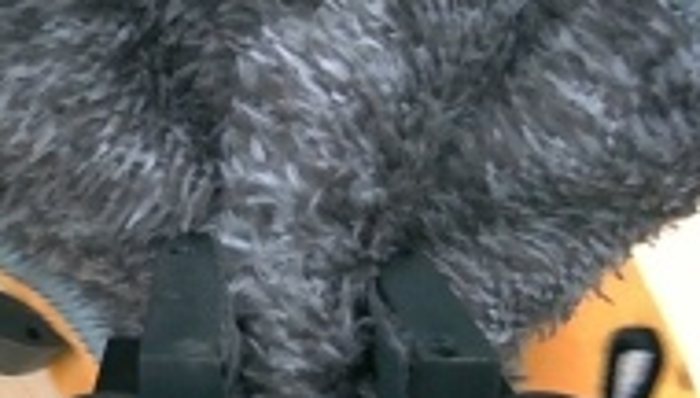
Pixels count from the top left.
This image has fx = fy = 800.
depth of the spot at pixel (163,1) ... 3.6 in
the spot at pixel (344,9) depth ... 3.5 in
the spot at pixel (462,9) depth from viewpoint ... 3.6 in
the spot at pixel (558,82) camera depth ... 3.8 in
depth reading for the spot at pixel (580,211) ... 4.0 in
depth reading for the spot at pixel (20,160) ... 3.5 in
the spot at pixel (241,163) depth (from camera) ... 3.6 in
